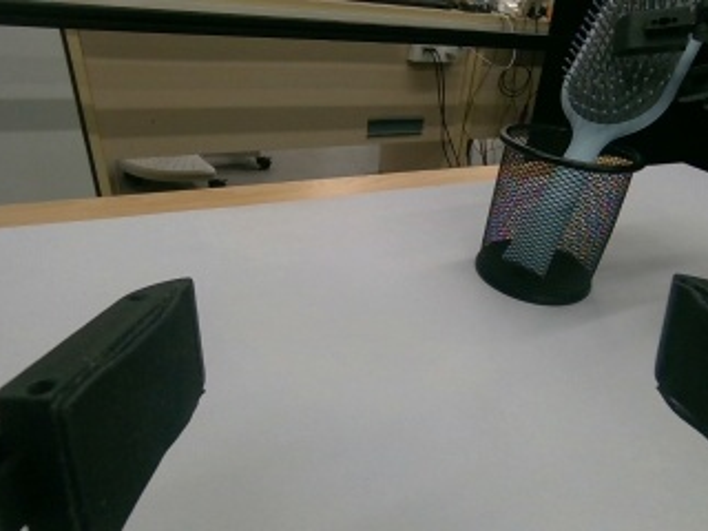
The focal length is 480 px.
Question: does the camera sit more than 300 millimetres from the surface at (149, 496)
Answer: no

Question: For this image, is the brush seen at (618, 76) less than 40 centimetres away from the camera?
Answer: yes

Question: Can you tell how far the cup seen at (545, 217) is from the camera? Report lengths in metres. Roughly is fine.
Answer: 0.28

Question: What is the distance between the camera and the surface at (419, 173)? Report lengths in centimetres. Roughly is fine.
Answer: 56

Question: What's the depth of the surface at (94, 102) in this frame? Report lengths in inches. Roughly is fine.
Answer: 48

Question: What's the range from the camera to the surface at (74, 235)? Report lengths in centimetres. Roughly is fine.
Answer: 34

